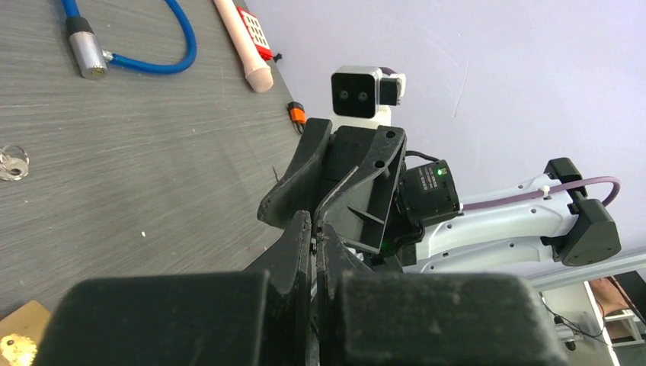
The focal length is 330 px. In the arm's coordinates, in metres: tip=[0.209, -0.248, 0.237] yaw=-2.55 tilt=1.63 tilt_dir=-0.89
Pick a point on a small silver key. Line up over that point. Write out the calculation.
Small silver key: at (14, 171)
Going straight down, the gripper lands at: (63, 338)
Gap right in the picture ≈ -0.093 m
Gap up in the picture ≈ 0.094 m
Picture right, in the arm's axes = (cos(yaw), sin(yaw)) = (cos(-2.55), sin(-2.55)) = (-0.830, -0.558)
Picture up, in the arm's axes = (-sin(yaw), cos(yaw)) = (0.558, -0.830)
Move = gap right × picture right + gap up × picture up = -0.093 × (-0.830, -0.558) + 0.094 × (0.558, -0.830) = (0.130, -0.026) m
Goal = tip + move = (0.209, -0.248) + (0.130, -0.026) = (0.339, -0.274) m
Length of the move = √(0.130² + (-0.026)²) = 0.133 m
Lined up before moving (within 0.02 m)? 0.133 ≥ 0.02, so no
